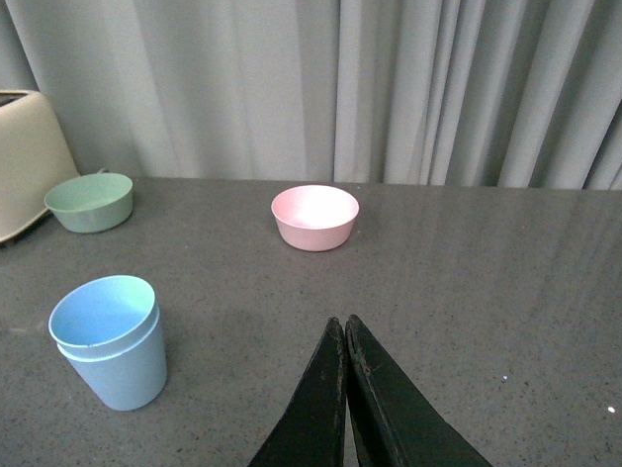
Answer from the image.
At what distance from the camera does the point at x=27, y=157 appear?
The point at x=27, y=157 sits about 58.1 cm away.
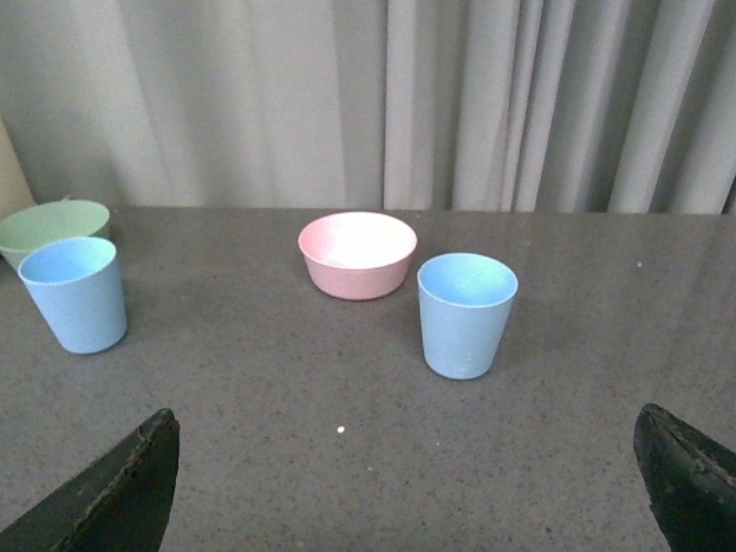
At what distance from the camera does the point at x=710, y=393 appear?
The point at x=710, y=393 sits about 44.4 cm away.
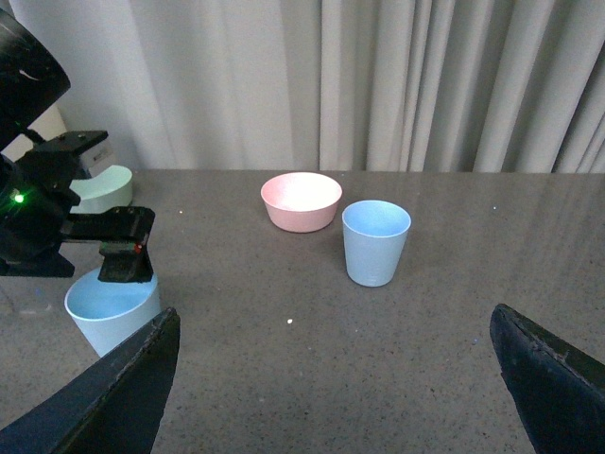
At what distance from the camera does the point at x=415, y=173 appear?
The point at x=415, y=173 sits about 73.1 cm away.
